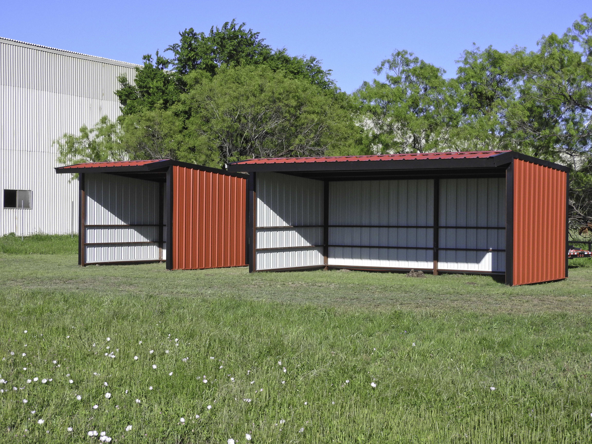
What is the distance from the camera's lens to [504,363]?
5797mm

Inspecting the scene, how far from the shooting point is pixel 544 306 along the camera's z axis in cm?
962

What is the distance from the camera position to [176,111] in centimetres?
3247

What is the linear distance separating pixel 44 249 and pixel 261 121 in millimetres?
11185

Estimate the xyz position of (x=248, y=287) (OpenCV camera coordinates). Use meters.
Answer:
(-0.89, 1.21, 12.08)

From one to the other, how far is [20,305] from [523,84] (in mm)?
28356

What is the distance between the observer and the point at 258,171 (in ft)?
51.5

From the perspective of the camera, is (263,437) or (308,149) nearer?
(263,437)

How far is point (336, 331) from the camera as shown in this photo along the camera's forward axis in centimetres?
699

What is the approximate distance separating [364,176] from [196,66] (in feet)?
72.8

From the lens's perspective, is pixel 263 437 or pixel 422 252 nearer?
pixel 263 437

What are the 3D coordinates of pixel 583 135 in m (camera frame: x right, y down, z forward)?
(9.98, -3.00, 22.53)

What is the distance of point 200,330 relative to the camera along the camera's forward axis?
6.89 metres

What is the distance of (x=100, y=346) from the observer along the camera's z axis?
20.0 ft

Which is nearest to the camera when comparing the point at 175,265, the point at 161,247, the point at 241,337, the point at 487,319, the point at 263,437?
the point at 263,437

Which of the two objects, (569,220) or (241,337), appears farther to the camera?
(569,220)

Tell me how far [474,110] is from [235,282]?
2624 centimetres

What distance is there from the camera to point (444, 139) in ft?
112

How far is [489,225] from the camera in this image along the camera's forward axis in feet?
52.0

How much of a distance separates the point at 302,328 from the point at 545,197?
9127mm

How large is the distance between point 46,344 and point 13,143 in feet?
94.9

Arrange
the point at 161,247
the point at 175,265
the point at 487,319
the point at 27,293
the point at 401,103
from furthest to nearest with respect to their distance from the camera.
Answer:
the point at 401,103 > the point at 161,247 > the point at 175,265 > the point at 27,293 > the point at 487,319

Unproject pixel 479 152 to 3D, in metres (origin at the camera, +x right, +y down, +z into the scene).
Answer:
(3.77, -1.44, 13.35)
